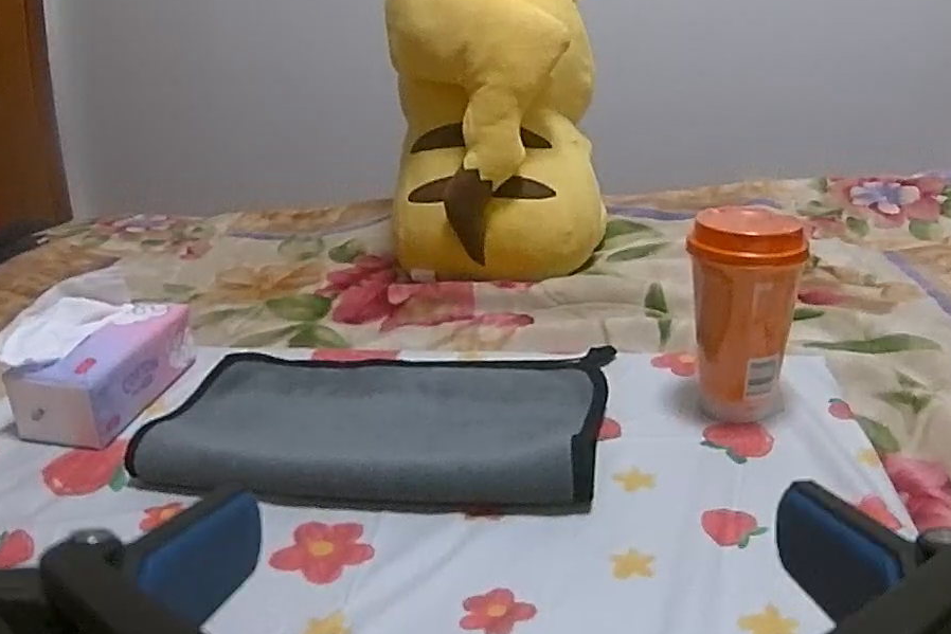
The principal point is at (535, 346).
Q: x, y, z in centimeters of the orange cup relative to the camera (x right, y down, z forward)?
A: (14.1, -3.3, 47.7)
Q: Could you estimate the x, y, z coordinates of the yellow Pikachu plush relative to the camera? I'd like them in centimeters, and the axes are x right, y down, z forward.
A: (-2.8, -11.6, 81.3)
